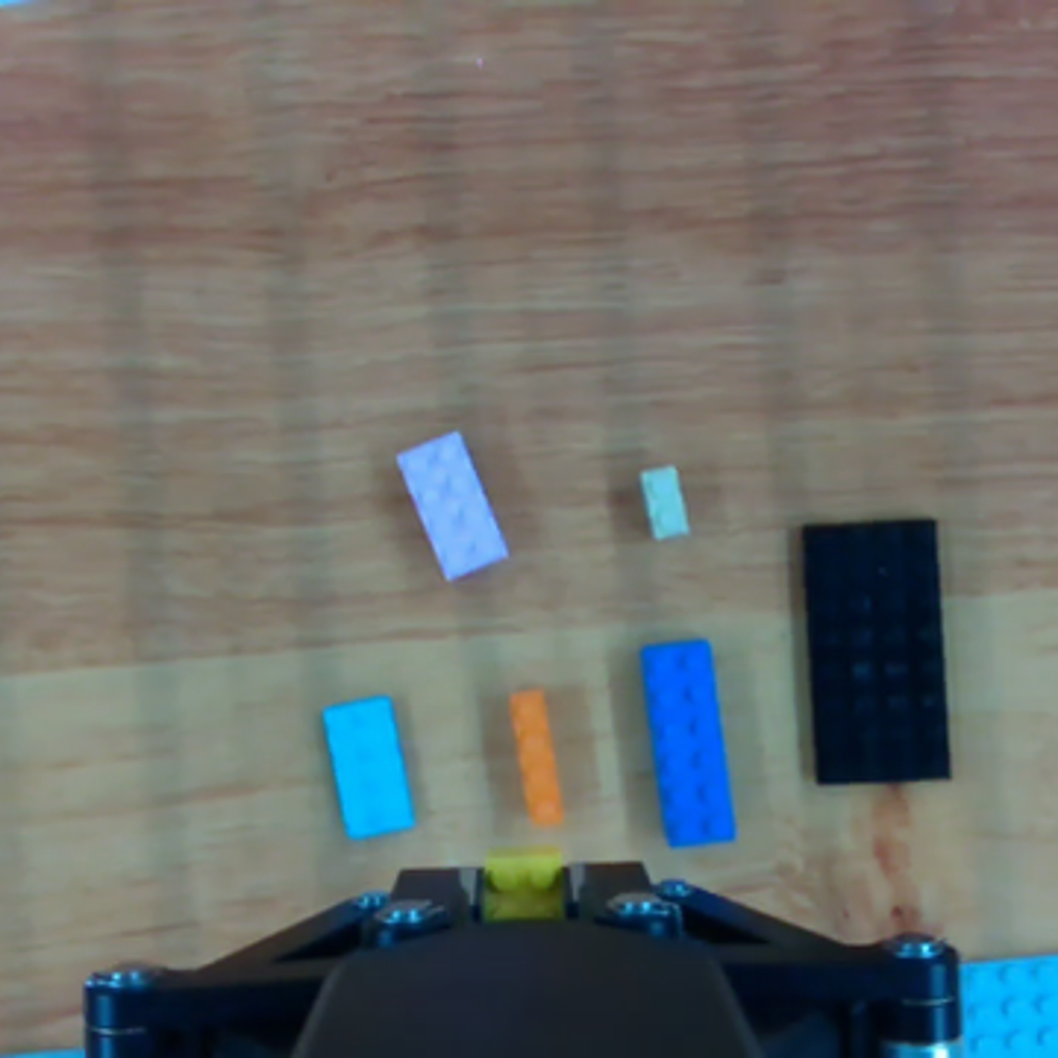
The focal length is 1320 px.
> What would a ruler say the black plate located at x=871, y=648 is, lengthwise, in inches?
2.5
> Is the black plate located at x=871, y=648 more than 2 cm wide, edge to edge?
yes
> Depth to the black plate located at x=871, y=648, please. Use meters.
0.322
